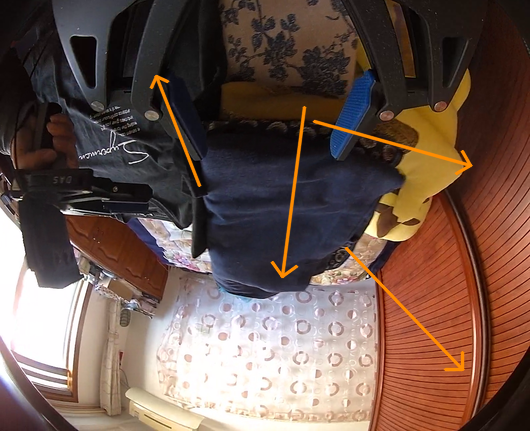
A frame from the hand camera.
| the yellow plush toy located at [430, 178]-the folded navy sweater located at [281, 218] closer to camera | folded navy sweater |
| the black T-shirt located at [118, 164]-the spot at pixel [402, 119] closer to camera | spot at pixel [402, 119] |
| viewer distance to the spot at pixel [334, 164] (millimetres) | 133 |
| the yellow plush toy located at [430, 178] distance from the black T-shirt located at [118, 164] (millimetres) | 519 |
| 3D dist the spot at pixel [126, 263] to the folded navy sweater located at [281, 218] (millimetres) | 1858 |
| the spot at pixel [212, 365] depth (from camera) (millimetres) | 1447 |
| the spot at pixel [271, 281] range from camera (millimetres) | 262 |
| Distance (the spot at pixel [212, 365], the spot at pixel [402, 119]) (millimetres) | 2145 |
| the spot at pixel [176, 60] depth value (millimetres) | 138 |
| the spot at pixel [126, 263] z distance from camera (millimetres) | 1444 |
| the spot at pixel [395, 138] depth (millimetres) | 144 |
